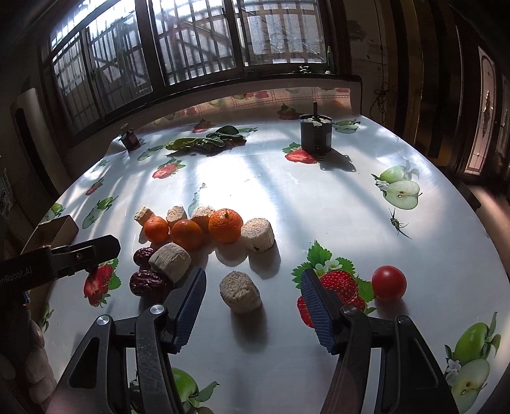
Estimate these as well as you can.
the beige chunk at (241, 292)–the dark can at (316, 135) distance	11.0 inches
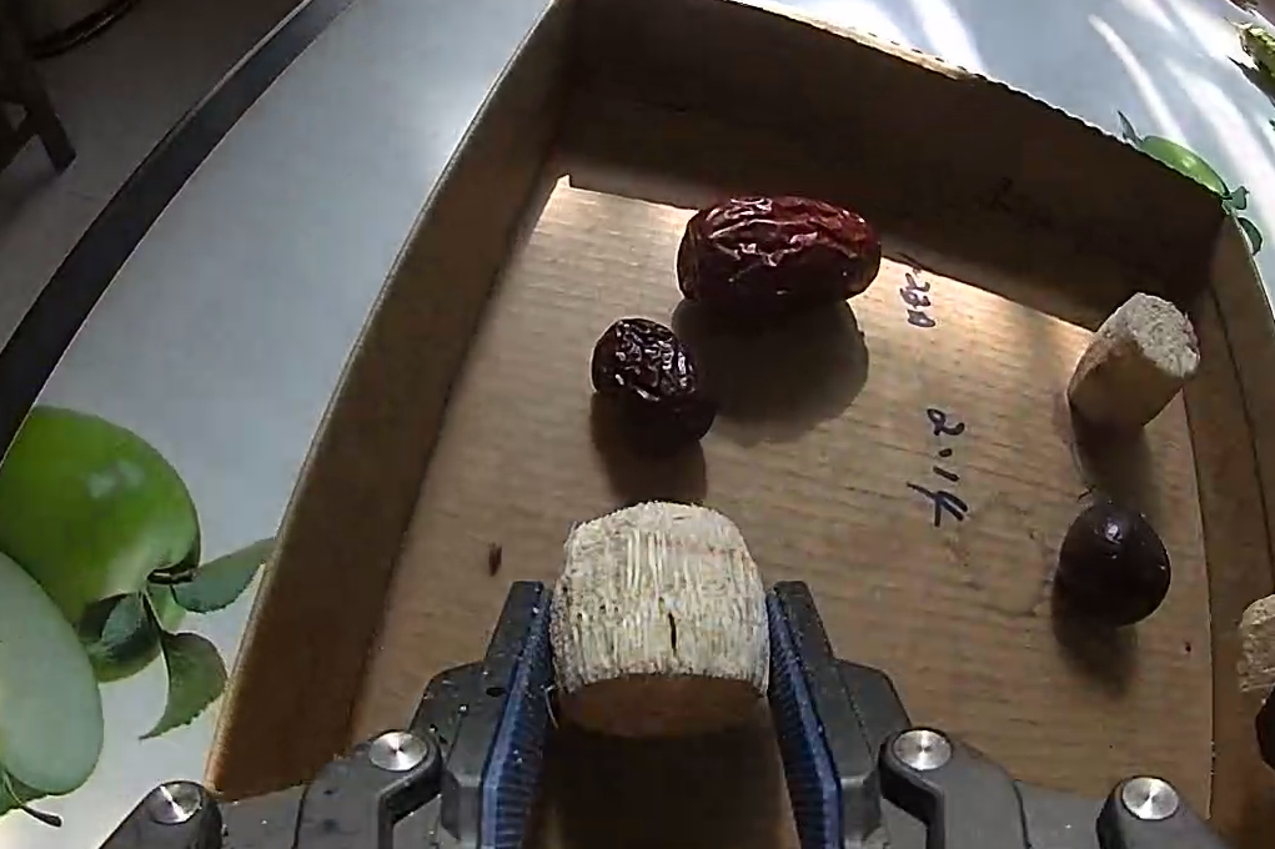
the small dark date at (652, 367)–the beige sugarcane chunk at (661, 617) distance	2.1 inches
